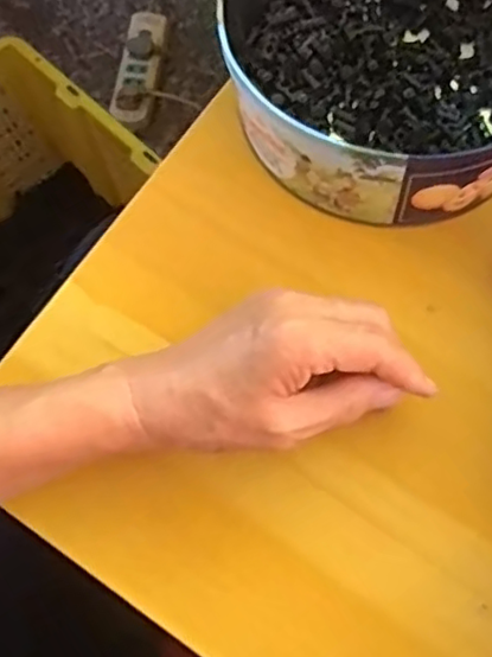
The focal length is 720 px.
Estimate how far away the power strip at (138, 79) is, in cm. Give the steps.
Endpoints: (153, 12), (126, 128)
Real size ≈ 17.6 cm
Apparent size = √((153 − 126)² + (128 − 12)²) = 119 px
Depth = focal length × real size ÷ apparent size = 720 × 17.6 ÷ 119 = 106.5 cm
